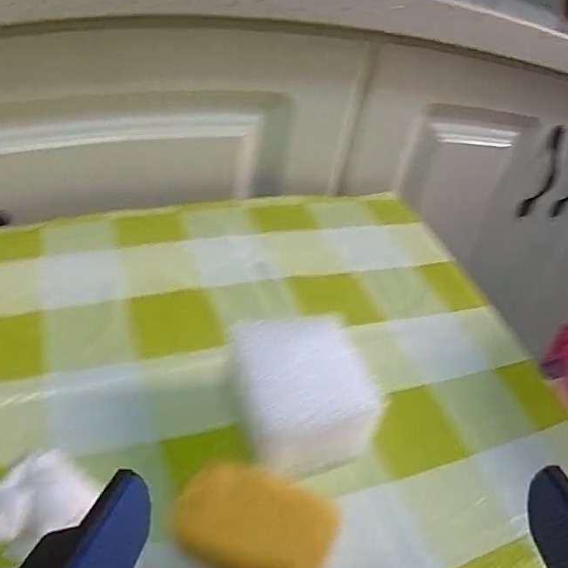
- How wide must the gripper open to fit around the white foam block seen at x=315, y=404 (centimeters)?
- Roughly 6.3 cm.
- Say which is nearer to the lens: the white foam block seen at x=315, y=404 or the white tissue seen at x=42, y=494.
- The white tissue.
